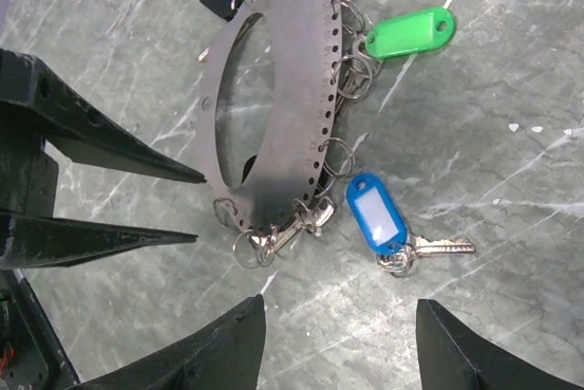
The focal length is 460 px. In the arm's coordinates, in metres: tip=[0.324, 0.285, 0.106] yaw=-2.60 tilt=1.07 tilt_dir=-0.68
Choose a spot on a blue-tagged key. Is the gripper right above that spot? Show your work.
Blue-tagged key: pixel (371, 203)
Where the gripper would land: (447, 305)
Gap right in the image ≈ -0.039 m
Gap up in the image ≈ 0.055 m
Image right, in the arm's axes = (cos(yaw), sin(yaw)) = (cos(-2.60), sin(-2.60)) = (-0.857, -0.516)
Image up, in the arm's axes = (-sin(yaw), cos(yaw)) = (0.516, -0.857)
Move = gap right × image right + gap up × image up = -0.039 × (-0.857, -0.516) + 0.055 × (0.516, -0.857) = (0.062, -0.027) m
New position = tip + move = (0.324, 0.285) + (0.062, -0.027) = (0.386, 0.258) m
Distance to move = √(0.062² + (-0.027)²) = 0.068 m
Lined up (within 0.02 m)? 0.068 ≥ 0.02, so no
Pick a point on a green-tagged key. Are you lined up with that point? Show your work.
Green-tagged key: pixel (417, 32)
Where the gripper would land: (447, 305)
Gap right in the image ≈ -0.009 m
Gap up in the image ≈ 0.141 m
Image right, in the arm's axes = (cos(yaw), sin(yaw)) = (cos(-2.60), sin(-2.60)) = (-0.857, -0.516)
Image up, in the arm's axes = (-sin(yaw), cos(yaw)) = (0.516, -0.857)
Move = gap right × image right + gap up × image up = -0.009 × (-0.857, -0.516) + 0.141 × (0.516, -0.857) = (0.080, -0.116) m
New position = tip + move = (0.324, 0.285) + (0.080, -0.116) = (0.404, 0.169) m
Distance to move = √(0.080² + (-0.116)²) = 0.141 m
Lined up (within 0.02 m)? 0.141 ≥ 0.02, so no
